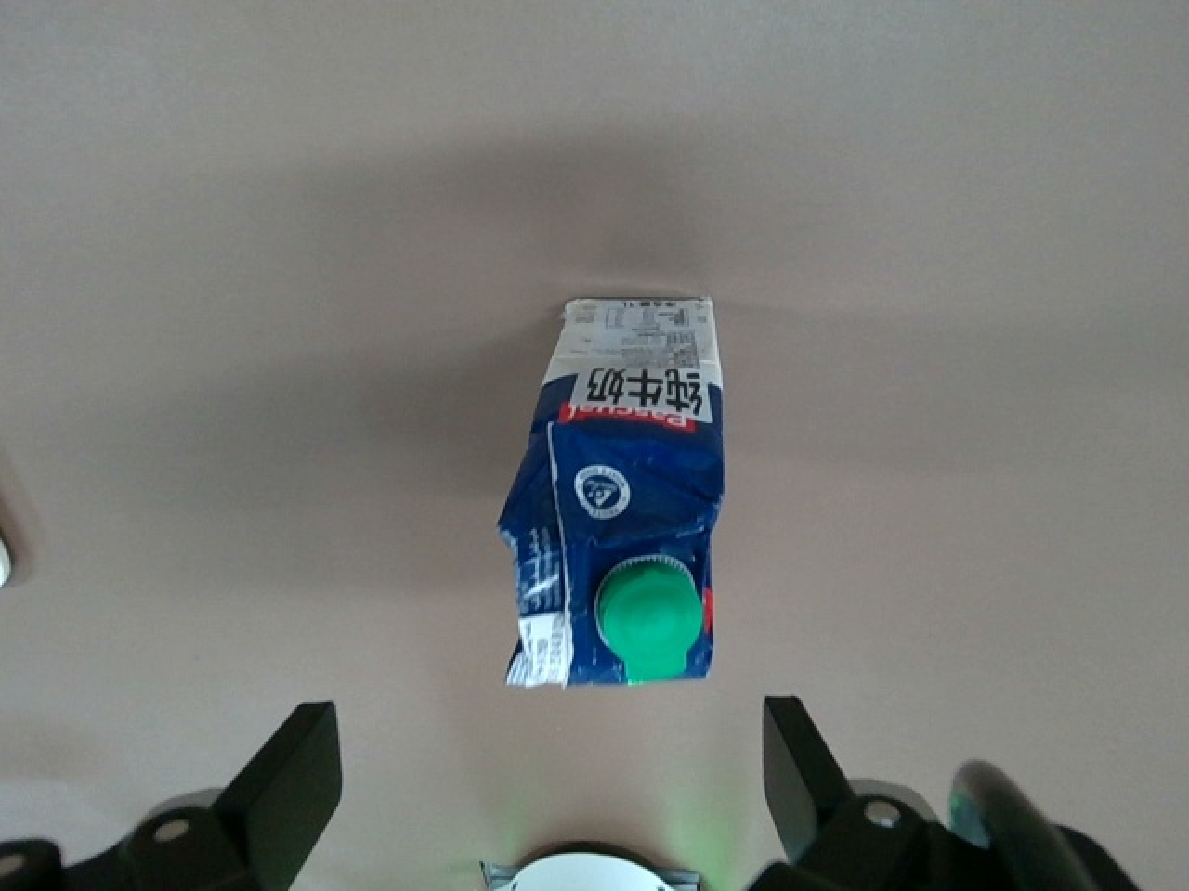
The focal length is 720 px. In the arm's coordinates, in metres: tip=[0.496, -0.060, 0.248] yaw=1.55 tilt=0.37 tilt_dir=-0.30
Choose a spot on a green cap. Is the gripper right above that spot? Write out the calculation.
Green cap: at (645, 602)
Going straight down, the gripper lands at: (578, 572)
Gap right in the picture ≈ 0.019 m
Gap up in the picture ≈ -0.009 m
Picture right, in the arm's axes = (cos(yaw), sin(yaw)) = (cos(1.55), sin(1.55)) = (0.021, 1.000)
Picture up, in the arm's axes = (-sin(yaw), cos(yaw)) = (-1.000, 0.021)
Move = gap right × picture right + gap up × picture up = 0.019 × (0.021, 1.000) + (-0.009) × (-1.000, 0.021) = (0.009, 0.019) m
New position = tip + move = (0.496, -0.060) + (0.009, 0.019) = (0.505, -0.041) m
Distance to move = √(0.009² + 0.019²) = 0.021 m
Lined up (within 0.02 m)? 0.021 ≥ 0.02, so no
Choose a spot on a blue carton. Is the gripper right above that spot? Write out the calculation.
Blue carton: at (608, 515)
Going straight down, the gripper lands at: (578, 572)
Gap right in the picture ≈ 0.008 m
Gap up in the picture ≈ 0.012 m
Picture right, in the arm's axes = (cos(yaw), sin(yaw)) = (cos(1.55), sin(1.55)) = (0.021, 1.000)
Picture up, in the arm's axes = (-sin(yaw), cos(yaw)) = (-1.000, 0.021)
Move = gap right × picture right + gap up × picture up = 0.008 × (0.021, 1.000) + 0.012 × (-1.000, 0.021) = (-0.012, 0.008) m
New position = tip + move = (0.496, -0.060) + (-0.012, 0.008) = (0.484, -0.052) m
Distance to move = √((-0.012)² + 0.008²) = 0.014 m
Lined up (within 0.02 m)? 0.014 < 0.02, so yes
